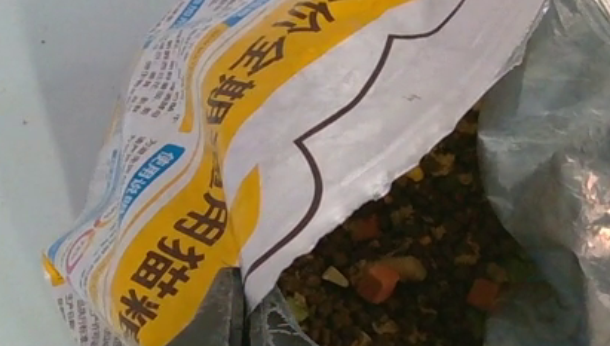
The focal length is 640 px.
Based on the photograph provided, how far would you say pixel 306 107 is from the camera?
15.2 centimetres

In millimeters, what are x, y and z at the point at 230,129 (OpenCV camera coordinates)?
(-19, -11, 161)

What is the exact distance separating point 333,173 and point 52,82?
35.5cm

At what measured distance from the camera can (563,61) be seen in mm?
206

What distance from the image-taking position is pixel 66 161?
422 millimetres

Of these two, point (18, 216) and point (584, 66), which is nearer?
point (584, 66)

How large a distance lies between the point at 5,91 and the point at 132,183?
0.294 metres

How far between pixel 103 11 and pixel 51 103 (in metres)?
0.075

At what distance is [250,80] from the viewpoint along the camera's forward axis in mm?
169

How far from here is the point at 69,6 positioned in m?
0.445

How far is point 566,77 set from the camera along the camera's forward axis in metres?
0.210

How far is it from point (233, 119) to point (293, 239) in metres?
0.049

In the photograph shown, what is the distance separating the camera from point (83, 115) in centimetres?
43.0

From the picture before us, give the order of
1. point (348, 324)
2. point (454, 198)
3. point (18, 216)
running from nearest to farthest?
point (348, 324) → point (454, 198) → point (18, 216)

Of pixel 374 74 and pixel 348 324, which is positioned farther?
pixel 348 324

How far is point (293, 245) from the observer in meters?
0.122

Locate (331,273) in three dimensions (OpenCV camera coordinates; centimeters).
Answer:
(1.2, 4.7, 29.6)

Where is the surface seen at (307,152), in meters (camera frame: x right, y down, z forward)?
(0.000, -0.004, 0.141)

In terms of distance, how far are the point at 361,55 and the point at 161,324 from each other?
0.083 meters

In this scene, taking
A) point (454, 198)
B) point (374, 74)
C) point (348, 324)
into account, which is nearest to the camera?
point (374, 74)

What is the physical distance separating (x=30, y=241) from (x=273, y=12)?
29.3 cm

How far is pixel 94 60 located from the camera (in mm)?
438
